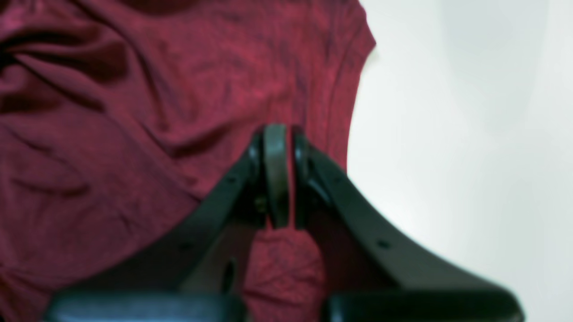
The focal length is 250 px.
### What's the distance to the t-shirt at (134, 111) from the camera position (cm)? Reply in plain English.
Along the camera's viewing axis, the t-shirt at (134, 111) is 15.1cm out.

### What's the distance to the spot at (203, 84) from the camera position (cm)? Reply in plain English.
Along the camera's viewing axis, the spot at (203, 84) is 16.3cm out.

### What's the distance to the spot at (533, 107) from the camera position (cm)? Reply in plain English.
Along the camera's viewing axis, the spot at (533, 107) is 20.9cm out.

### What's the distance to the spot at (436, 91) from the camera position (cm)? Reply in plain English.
Along the camera's viewing axis, the spot at (436, 91) is 19.3cm out.

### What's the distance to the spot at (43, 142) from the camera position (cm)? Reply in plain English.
Along the camera's viewing axis, the spot at (43, 142) is 14.1cm out.

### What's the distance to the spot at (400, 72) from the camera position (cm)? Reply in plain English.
Along the camera's viewing axis, the spot at (400, 72) is 19.0cm out.

